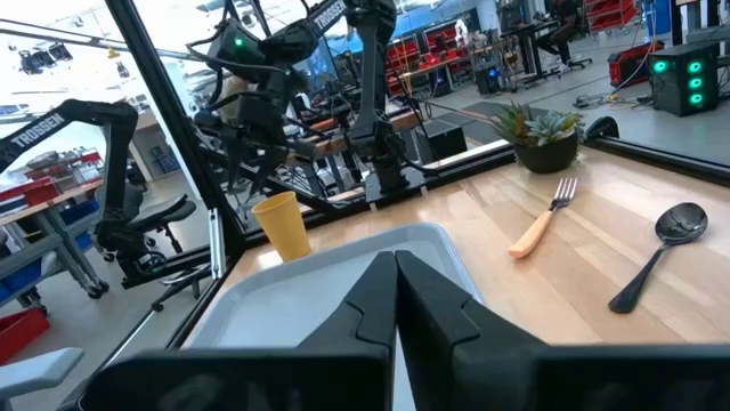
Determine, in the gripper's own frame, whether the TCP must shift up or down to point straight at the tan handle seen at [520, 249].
down
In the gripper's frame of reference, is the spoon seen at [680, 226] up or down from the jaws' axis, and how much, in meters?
0.098 m down
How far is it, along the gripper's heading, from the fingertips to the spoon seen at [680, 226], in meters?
0.252 m
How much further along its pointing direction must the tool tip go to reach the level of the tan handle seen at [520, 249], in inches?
11.9 in
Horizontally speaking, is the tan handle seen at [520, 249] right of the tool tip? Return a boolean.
true
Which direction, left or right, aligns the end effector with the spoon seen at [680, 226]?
right
